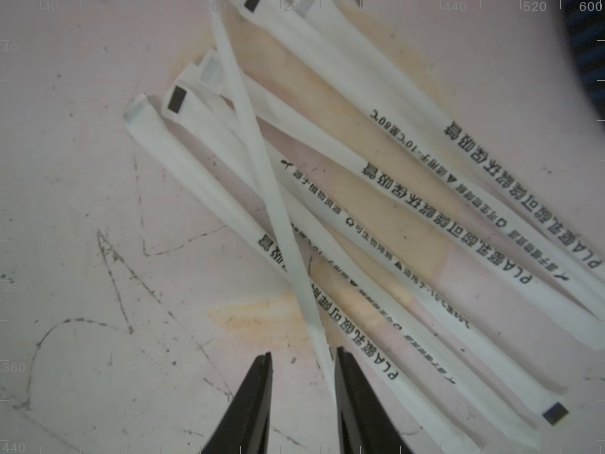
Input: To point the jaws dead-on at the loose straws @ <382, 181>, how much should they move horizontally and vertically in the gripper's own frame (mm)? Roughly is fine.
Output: right 37, then up 52
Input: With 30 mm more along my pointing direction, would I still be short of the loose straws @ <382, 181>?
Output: Yes.
